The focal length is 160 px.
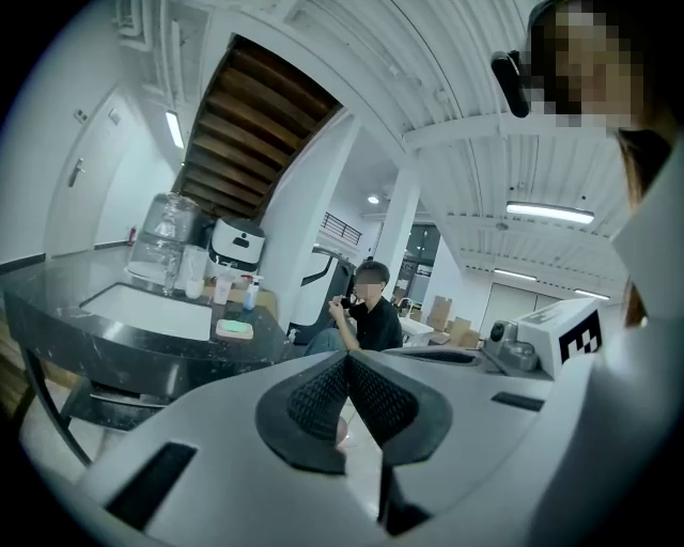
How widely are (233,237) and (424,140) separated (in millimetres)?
2200

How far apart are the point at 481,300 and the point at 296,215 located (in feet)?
21.486

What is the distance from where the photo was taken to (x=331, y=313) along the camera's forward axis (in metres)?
1.011

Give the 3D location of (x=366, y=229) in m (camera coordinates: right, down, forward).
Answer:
(0.819, -1.548, 5.936)

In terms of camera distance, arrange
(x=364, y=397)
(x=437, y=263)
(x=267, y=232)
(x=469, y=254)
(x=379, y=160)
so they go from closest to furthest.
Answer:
(x=364, y=397)
(x=267, y=232)
(x=379, y=160)
(x=469, y=254)
(x=437, y=263)

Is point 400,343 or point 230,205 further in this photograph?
point 230,205

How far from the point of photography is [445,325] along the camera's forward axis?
5.191 m

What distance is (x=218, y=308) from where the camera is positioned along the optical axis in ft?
1.931

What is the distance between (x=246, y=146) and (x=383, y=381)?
237.4 cm

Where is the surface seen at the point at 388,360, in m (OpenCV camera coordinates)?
(0.028, 0.057, 0.092)

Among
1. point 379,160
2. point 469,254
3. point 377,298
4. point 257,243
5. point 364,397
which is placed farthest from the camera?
point 469,254

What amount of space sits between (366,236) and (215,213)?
15.845 feet

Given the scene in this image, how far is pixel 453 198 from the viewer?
2.269 metres

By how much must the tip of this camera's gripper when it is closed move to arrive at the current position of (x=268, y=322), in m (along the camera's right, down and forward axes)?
(-0.348, 0.181, 0.561)

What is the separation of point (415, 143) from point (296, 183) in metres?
1.444

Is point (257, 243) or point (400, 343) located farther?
point (257, 243)

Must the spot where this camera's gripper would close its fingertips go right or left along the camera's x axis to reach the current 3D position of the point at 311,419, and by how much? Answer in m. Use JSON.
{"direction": "left", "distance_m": 0.024}

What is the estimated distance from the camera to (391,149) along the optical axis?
1.525 metres

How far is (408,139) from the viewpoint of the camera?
1399mm

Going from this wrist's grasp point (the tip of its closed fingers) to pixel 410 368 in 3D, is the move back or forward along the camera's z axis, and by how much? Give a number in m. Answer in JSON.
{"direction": "back", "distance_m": 0.035}

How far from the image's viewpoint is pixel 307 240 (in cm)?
120.9

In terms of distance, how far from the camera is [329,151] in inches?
54.77

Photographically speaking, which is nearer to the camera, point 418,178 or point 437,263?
point 418,178

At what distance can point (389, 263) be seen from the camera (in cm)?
161.6

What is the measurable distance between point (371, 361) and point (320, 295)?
1.596 m

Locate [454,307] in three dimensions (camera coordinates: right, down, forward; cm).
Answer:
(417.2, 140.1, 533.6)

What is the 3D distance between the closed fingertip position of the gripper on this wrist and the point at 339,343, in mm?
876
